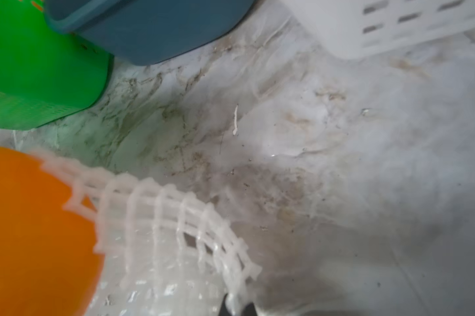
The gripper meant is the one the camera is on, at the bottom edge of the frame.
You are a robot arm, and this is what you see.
(1) What is the lateral distance, with direction, from the gripper tips to the white basket near 364,18? Roughly is fine. Write numbers in words.
Solution: Right: five centimetres.
(2) What is the lateral distance, with direction, from the gripper tips to the blue bin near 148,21? Roughly is fine. Write numbers in words.
Solution: Left: six centimetres.
(3) What is the lateral distance, with direction, from the gripper tips to the green basket near 12,76? Roughly is fine. Write numbers in words.
Solution: Left: seventeen centimetres.
(4) Where does the white basket near 364,18 lie vertically with respect to the gripper's line of approach, according to the wrist camera? Roughly is fine. Write numbers in words.
Solution: Up: ten centimetres.
(5) Teleop check: in the wrist view, should I jog up or down to line up with the blue bin, and how far? Roughly is fine. Write numbers in words.
Solution: Up: eleven centimetres.
